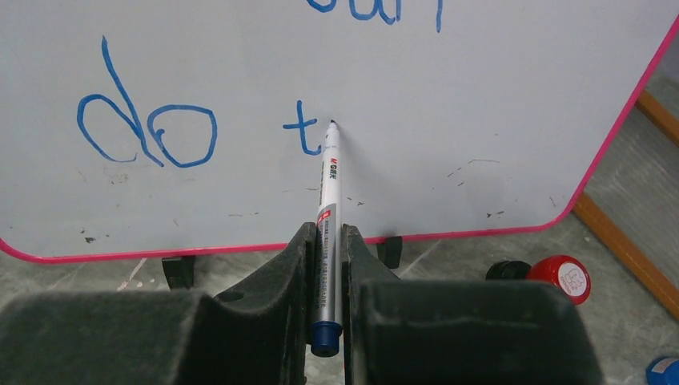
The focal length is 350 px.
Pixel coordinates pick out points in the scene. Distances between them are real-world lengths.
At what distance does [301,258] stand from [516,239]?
11.06 inches

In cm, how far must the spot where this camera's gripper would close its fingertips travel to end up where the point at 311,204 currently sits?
9.6

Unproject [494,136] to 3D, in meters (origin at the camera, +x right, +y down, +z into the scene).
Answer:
(0.101, -0.037, 0.234)

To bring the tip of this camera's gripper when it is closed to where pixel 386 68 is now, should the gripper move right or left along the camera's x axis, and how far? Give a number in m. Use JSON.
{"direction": "right", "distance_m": 0.028}

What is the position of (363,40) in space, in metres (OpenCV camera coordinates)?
(0.009, -0.079, 0.183)

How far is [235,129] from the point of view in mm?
200

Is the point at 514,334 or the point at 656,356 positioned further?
the point at 656,356

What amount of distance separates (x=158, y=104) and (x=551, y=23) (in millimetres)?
222

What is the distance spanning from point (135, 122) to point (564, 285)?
11.34 inches

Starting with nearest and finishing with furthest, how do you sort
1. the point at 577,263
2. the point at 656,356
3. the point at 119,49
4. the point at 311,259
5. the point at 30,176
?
the point at 311,259 → the point at 119,49 → the point at 30,176 → the point at 577,263 → the point at 656,356

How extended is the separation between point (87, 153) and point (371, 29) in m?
0.171

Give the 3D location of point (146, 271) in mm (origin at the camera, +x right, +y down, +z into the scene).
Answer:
(-150, 61, 260)

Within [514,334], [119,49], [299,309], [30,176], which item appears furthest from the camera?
[30,176]

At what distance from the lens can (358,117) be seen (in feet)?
0.685

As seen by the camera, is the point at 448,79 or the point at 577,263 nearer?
the point at 448,79

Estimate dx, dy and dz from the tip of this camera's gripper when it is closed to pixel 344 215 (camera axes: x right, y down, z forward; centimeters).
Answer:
(0.5, -0.1, 10.4)

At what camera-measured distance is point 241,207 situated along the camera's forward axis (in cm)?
23.4

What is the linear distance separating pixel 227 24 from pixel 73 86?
8.4 centimetres

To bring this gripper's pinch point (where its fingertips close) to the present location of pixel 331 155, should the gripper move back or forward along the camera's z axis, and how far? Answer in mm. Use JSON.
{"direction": "forward", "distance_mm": 24}

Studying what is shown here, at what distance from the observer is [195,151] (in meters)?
0.204

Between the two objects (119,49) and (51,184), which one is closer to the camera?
(119,49)

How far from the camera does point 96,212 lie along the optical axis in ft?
0.710

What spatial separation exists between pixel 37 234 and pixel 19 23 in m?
0.131

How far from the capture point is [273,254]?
0.280 meters

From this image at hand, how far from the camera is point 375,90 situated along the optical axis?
0.657 ft

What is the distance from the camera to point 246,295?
78 millimetres

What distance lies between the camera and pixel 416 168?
0.784 feet
